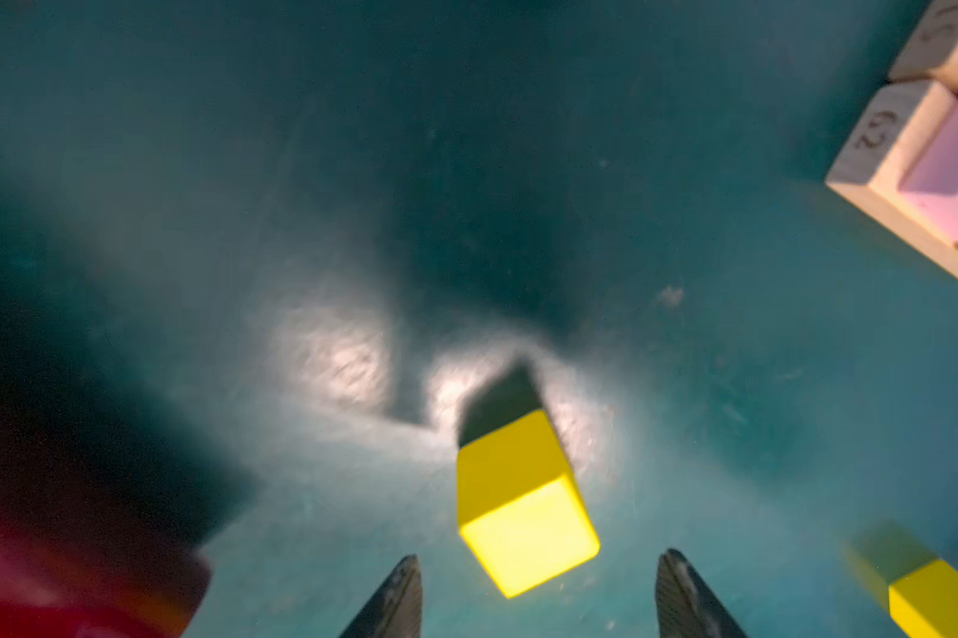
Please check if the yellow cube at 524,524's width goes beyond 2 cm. Yep.
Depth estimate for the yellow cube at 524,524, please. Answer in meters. 0.105 m.
